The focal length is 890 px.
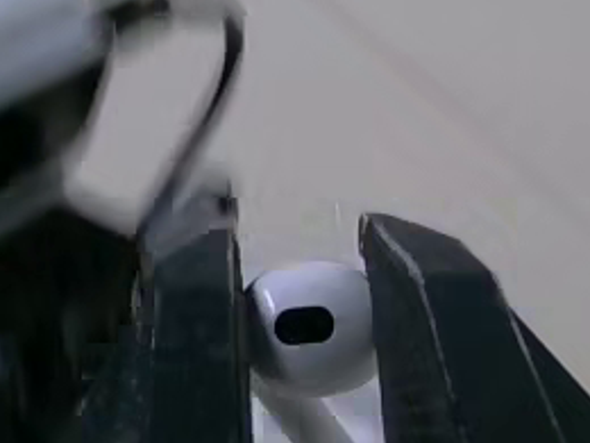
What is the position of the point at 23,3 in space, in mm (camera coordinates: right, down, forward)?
(-52, -42, 165)

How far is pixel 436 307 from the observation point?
2.98 inches

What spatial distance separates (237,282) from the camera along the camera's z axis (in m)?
0.084

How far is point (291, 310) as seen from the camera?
3.69 inches

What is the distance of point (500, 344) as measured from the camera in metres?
0.073

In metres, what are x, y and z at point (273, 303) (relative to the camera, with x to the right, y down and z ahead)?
(-0.002, 0.008, 0.094)

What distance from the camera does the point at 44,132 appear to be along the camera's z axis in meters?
0.180

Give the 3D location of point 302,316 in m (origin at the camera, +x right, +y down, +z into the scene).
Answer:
(0.001, 0.010, 0.094)

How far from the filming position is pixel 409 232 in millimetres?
92

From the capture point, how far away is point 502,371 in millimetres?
71

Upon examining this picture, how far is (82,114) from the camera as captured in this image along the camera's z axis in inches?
7.31

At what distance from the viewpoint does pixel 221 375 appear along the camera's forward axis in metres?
0.068
